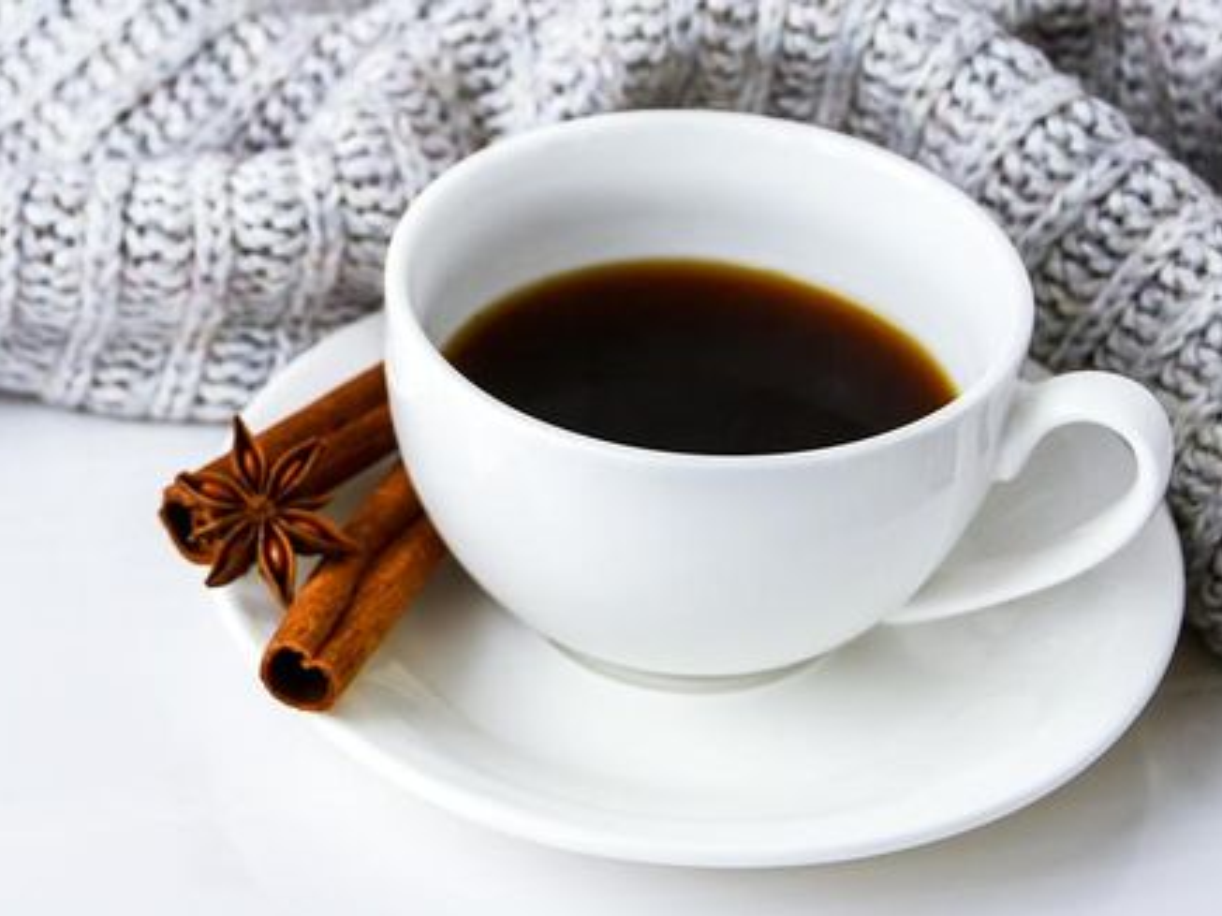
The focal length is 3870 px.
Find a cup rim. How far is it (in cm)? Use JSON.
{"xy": [709, 127], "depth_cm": 58.9}
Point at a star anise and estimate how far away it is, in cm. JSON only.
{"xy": [259, 512], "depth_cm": 58.3}
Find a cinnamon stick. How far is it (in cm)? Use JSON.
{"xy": [352, 599], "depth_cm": 58.0}
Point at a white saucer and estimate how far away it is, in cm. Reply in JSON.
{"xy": [765, 740], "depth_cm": 57.6}
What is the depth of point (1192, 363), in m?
0.609
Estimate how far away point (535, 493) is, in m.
0.540
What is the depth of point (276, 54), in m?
0.671
